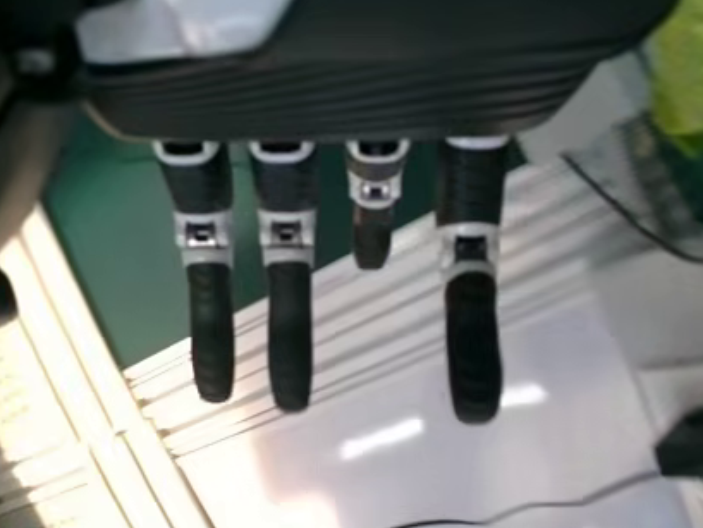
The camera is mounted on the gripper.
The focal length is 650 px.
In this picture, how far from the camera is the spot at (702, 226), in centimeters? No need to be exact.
46
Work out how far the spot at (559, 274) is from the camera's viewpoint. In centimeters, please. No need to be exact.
57
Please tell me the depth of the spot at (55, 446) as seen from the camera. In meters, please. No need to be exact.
0.75
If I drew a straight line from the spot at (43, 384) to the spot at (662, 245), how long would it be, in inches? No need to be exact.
28
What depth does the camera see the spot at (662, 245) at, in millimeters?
465
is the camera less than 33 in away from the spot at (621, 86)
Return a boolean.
True
